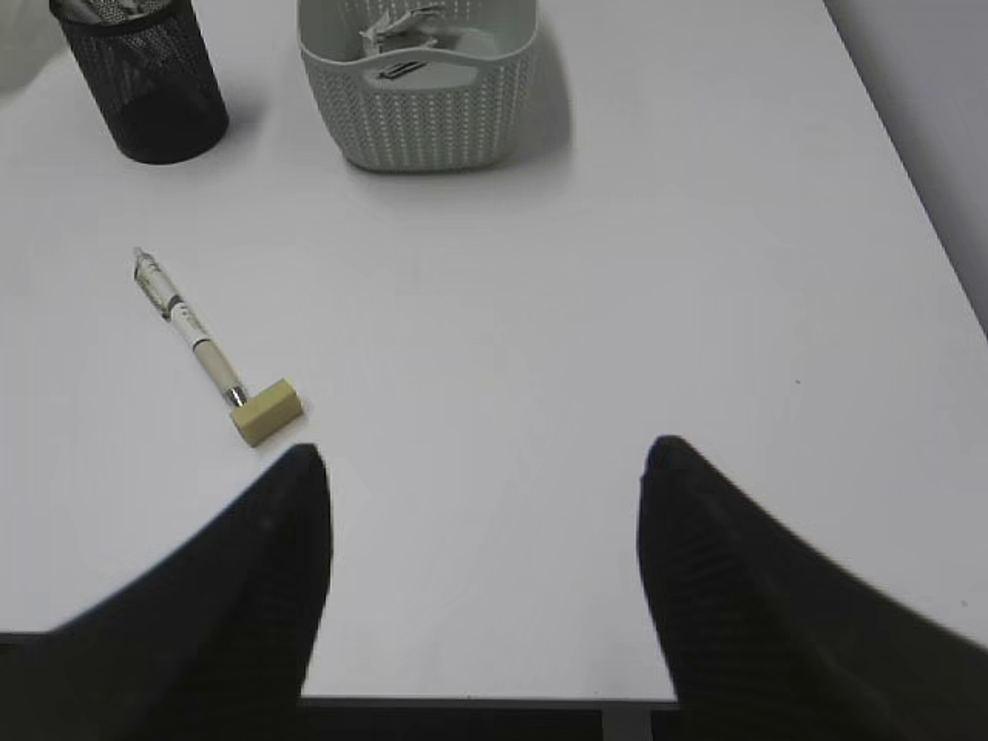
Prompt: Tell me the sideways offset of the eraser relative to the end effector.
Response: Left by 10.5 centimetres.

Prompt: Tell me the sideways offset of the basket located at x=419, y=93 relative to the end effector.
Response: Left by 3.4 centimetres.

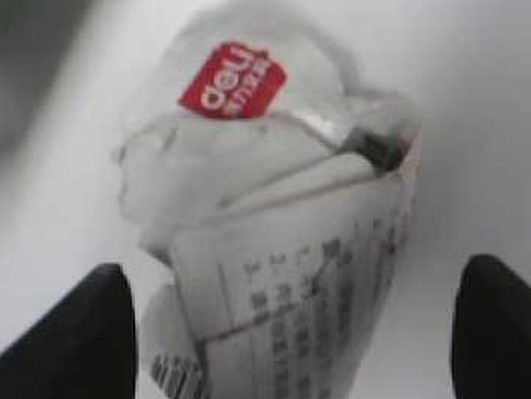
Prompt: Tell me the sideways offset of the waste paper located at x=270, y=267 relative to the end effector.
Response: Left by 0.4 centimetres.

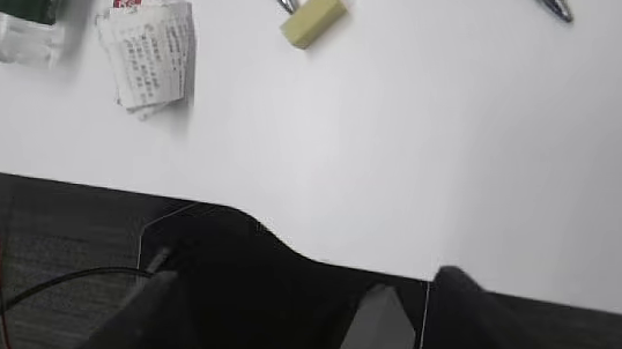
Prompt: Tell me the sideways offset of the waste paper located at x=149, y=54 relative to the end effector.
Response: Left by 7.8 centimetres.

